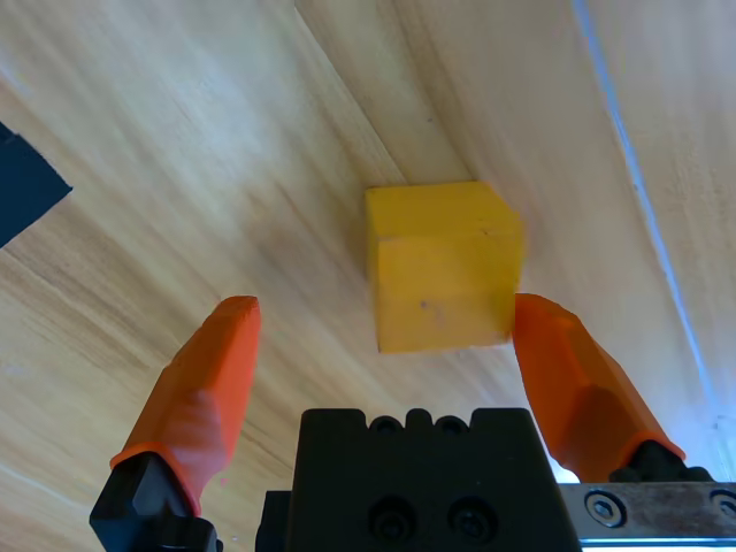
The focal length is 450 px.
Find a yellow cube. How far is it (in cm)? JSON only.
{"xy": [445, 242], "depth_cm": 11.8}
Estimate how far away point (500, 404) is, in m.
0.21
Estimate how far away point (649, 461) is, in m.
0.09
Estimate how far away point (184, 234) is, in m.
0.15
